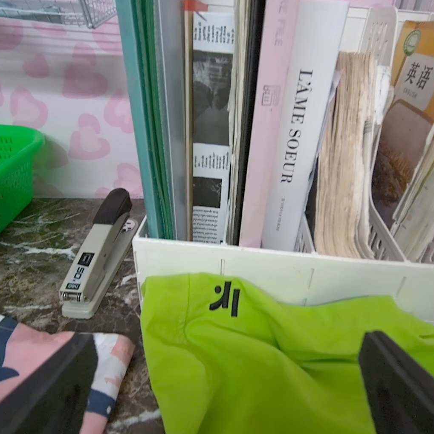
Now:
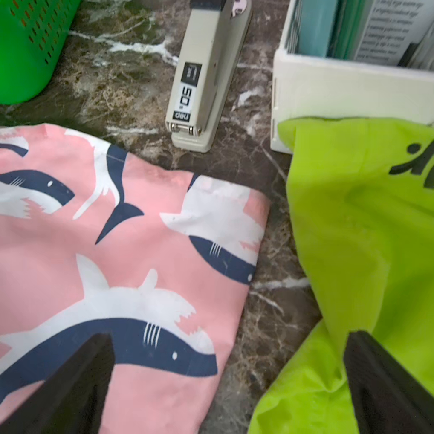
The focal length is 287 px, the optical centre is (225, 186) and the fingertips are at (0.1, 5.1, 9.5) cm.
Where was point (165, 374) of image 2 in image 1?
out of view
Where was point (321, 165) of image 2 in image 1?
[159, 301]
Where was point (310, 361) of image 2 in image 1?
out of view
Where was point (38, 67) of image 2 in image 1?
out of view
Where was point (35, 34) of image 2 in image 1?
out of view
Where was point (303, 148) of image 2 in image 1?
[149, 290]
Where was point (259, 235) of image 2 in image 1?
[121, 371]
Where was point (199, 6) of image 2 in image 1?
[98, 222]
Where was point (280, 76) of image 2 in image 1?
[137, 249]
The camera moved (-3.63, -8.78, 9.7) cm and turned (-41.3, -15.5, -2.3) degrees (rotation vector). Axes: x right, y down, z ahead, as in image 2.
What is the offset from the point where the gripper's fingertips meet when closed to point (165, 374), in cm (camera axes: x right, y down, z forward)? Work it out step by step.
Match in image 1: out of view, so can't triangulate
Estimated depth ≈ 17.8 cm
Right of the camera ≈ -3.7 cm
Down from the camera ≈ 10.9 cm
From the fingertips = (right, down, depth) - fingertips = (-3.7, 10.9, 17.8) - (0.1, 5.1, 9.5) = (-3.8, 5.8, 8.3) cm
Between the fingers? no
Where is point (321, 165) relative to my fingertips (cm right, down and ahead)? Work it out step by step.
Match in image 1: (159, 301)
Lens distortion: small, but non-square pixels can throw off triangulation
Estimated depth ≈ 15.5 cm
Right of the camera = (x - centre x) * depth / focal length = (321 - 225) * 15.5 / 287 = 5.2 cm
Down from the camera = (y - centre y) * depth / focal length = (165 - 186) * 15.5 / 287 = -1.1 cm
From the fingertips = (right, down, depth) - fingertips = (5.2, -1.1, 15.5) - (0.1, 5.1, 9.5) = (5.1, -6.2, 6.0) cm
Between the fingers? no
